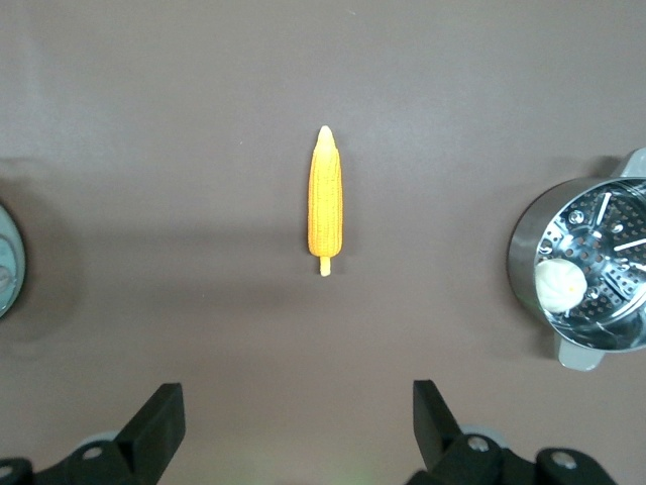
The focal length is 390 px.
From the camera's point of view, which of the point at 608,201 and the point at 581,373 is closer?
the point at 608,201

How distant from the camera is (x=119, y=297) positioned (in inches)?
23.77

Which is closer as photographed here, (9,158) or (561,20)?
(561,20)

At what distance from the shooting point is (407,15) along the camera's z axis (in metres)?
0.525

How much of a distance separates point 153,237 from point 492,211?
0.503 m

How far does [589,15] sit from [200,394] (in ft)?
2.594

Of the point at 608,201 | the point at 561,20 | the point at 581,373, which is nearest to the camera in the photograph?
the point at 561,20

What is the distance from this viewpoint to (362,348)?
0.610 m

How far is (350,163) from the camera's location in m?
0.562

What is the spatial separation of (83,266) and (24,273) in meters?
0.095

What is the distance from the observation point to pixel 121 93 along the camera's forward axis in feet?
1.807

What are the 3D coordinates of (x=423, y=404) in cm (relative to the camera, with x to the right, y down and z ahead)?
(3.3, 5.4, 13.2)

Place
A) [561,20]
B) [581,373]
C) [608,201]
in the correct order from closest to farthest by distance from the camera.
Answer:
1. [561,20]
2. [608,201]
3. [581,373]

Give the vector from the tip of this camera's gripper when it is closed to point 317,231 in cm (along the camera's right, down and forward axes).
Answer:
(0.0, -7.7, 38.1)

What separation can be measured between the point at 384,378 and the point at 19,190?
62.5 cm

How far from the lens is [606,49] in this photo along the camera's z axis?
527mm

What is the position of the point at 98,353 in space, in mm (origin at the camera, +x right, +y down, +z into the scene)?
(-364, 175, 621)

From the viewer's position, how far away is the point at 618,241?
57.3cm

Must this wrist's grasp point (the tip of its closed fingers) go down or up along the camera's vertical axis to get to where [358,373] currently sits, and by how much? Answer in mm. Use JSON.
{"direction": "down", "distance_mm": 145}

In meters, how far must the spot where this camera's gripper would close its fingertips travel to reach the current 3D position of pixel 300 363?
0.471

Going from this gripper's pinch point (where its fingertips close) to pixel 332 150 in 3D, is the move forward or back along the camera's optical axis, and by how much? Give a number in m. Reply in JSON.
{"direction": "forward", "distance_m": 0.371}

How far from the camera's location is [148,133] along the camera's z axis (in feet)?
1.836

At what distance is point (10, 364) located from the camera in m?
0.629

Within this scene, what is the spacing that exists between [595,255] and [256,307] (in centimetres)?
51.6

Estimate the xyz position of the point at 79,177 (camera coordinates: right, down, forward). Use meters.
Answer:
(-0.364, -0.099, 0.573)

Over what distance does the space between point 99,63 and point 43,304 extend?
0.377m

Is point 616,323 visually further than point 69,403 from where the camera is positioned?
No
